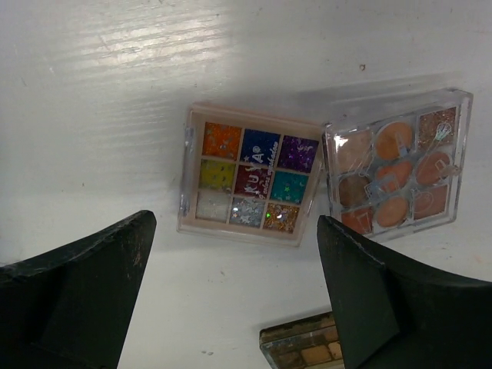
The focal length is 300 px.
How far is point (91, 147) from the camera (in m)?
0.158
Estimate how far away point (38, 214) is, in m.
0.178
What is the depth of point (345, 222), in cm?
15.7
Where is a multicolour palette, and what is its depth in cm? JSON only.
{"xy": [247, 175], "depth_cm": 15.8}
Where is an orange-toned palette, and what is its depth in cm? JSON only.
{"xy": [396, 175], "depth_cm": 15.1}
